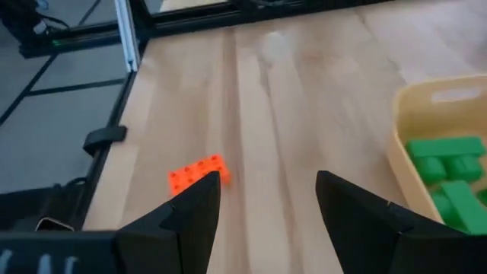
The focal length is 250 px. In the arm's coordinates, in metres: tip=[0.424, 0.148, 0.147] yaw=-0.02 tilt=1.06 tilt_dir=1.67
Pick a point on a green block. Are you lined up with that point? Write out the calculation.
Green block: pixel (459, 145)
Going straight down, the gripper lands at: (288, 259)
Offset right in the image ≈ 0.168 m
Offset up in the image ≈ 0.084 m
Image right, in the arm's axes = (cos(yaw), sin(yaw)) = (cos(-0.02), sin(-0.02)) = (1.000, -0.020)
Image up, in the arm's axes = (-sin(yaw), cos(yaw)) = (0.020, 1.000)
Move = offset right × image right + offset up × image up = 0.168 × (1.000, -0.020) + 0.084 × (0.020, 1.000) = (0.170, 0.081) m
Goal = tip + move = (0.424, 0.148) + (0.170, 0.081) = (0.594, 0.229) m
Length of the move = √(0.170² + 0.081²) = 0.188 m
Lined up (within 0.02 m)? 0.188 ≥ 0.02, so no
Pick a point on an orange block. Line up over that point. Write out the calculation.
Orange block: pixel (183, 177)
Going straight down, the gripper lands at: (288, 259)
Offset right in the image ≈ -0.101 m
Offset up in the image ≈ 0.079 m
Image right, in the arm's axes = (cos(yaw), sin(yaw)) = (cos(-0.02), sin(-0.02)) = (1.000, -0.020)
Image up, in the arm's axes = (-sin(yaw), cos(yaw)) = (0.020, 1.000)
Move = offset right × image right + offset up × image up = -0.101 × (1.000, -0.020) + 0.079 × (0.020, 1.000) = (-0.099, 0.081) m
Goal = tip + move = (0.424, 0.148) + (-0.099, 0.081) = (0.325, 0.229) m
Length of the move = √((-0.099)² + 0.081²) = 0.128 m
Lined up to begin with (within 0.02 m)? 0.128 ≥ 0.02, so no
